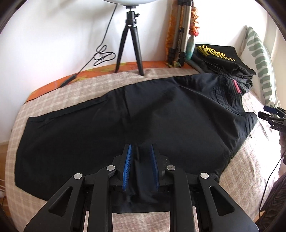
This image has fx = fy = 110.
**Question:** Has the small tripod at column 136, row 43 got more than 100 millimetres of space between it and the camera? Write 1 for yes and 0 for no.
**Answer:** 1

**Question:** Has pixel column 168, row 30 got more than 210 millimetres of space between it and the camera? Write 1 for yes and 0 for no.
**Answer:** 1

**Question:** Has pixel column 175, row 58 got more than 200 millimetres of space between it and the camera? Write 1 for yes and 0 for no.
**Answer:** 1

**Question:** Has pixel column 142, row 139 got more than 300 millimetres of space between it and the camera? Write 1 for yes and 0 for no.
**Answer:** 0

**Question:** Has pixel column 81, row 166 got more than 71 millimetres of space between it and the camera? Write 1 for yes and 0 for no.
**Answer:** 1

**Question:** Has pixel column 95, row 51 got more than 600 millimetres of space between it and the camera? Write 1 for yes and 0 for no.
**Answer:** 0

